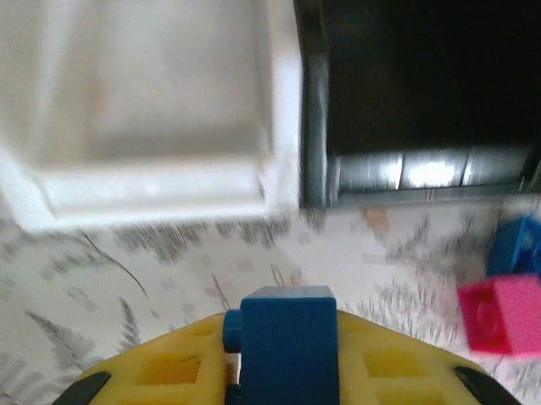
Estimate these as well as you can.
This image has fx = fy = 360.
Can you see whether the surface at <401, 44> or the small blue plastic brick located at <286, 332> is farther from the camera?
surface at <401, 44>
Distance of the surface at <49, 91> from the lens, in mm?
163
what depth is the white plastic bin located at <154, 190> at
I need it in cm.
15.0
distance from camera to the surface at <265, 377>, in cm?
6.8
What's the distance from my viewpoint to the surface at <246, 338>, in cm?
6.9
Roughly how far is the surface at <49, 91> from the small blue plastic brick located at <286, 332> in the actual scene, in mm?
161
